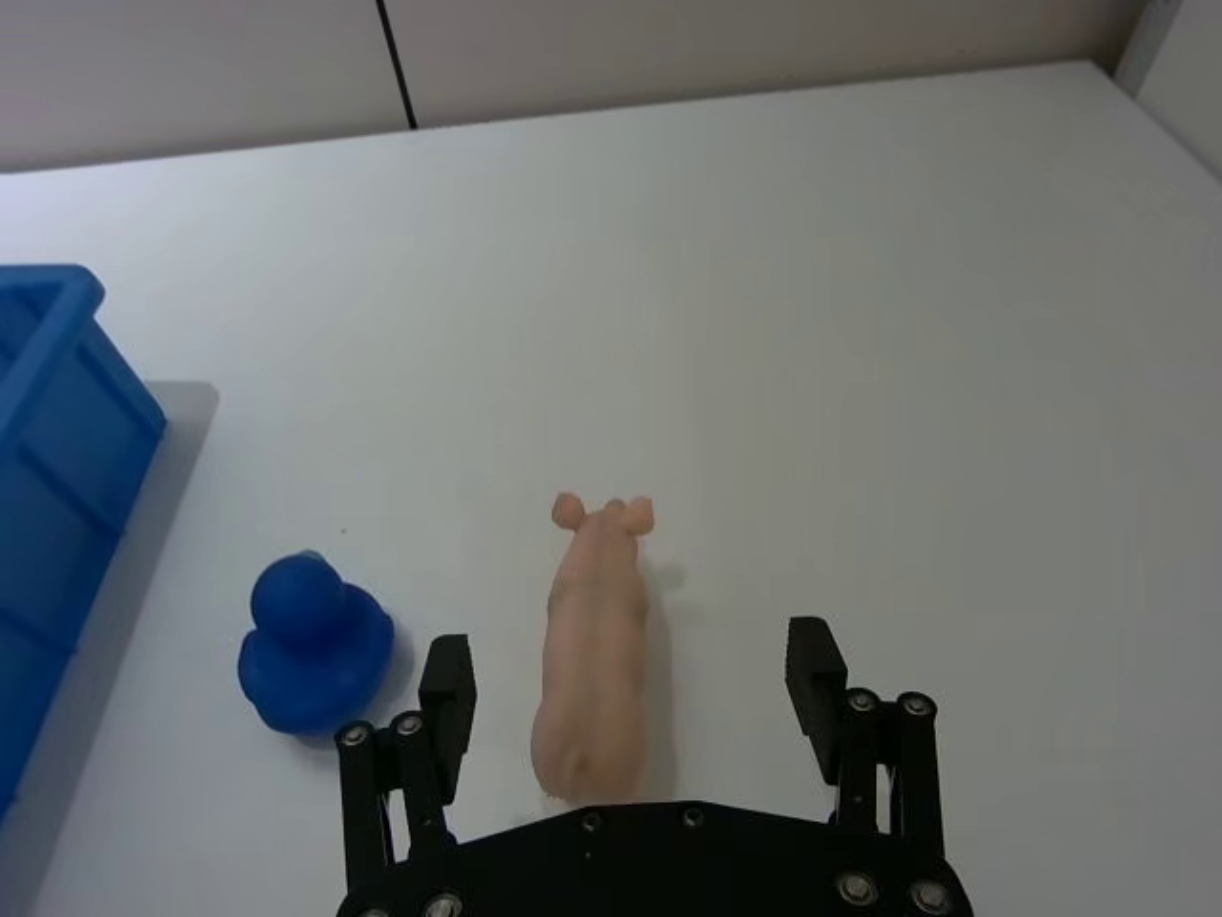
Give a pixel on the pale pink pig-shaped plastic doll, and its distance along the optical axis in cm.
(594, 652), 20.7 centimeters
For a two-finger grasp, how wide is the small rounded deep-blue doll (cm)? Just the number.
4.5
